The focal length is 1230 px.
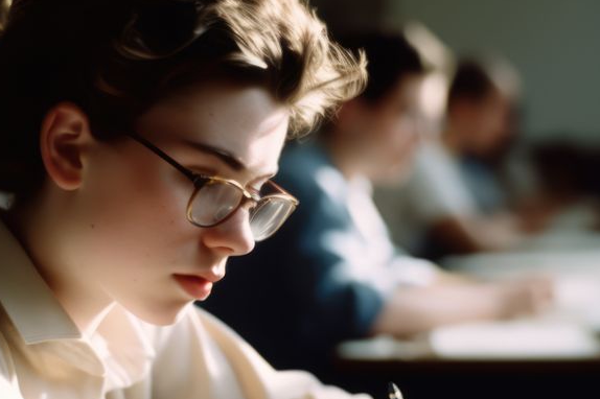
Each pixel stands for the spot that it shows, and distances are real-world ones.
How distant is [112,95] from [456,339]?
1470 mm

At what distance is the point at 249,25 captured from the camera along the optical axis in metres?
1.04

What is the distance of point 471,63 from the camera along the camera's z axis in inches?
204

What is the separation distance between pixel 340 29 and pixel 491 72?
2.31 metres

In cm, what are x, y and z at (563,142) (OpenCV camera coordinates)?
(151, -32, 714)

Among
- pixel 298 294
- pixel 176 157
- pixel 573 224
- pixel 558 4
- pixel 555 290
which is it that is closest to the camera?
pixel 176 157

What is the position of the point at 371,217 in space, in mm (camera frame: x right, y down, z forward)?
(170, 44, 2931)

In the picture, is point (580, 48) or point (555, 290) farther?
point (580, 48)

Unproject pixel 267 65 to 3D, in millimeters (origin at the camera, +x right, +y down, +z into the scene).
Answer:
(-28, -113, 1041)

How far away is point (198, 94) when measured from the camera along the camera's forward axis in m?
1.02

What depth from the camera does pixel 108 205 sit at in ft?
3.34

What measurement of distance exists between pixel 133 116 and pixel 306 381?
50cm

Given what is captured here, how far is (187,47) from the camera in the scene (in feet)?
3.30

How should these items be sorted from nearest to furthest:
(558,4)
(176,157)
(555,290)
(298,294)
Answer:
(176,157)
(298,294)
(555,290)
(558,4)

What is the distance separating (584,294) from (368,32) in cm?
85

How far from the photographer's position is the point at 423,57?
265cm

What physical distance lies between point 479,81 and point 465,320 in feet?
8.74

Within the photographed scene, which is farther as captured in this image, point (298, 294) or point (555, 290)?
point (555, 290)

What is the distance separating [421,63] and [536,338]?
0.65 metres

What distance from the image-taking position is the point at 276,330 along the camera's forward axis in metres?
2.33

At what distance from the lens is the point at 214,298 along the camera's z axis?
2.32 meters

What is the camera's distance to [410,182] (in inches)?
164

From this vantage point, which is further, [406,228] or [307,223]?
[406,228]
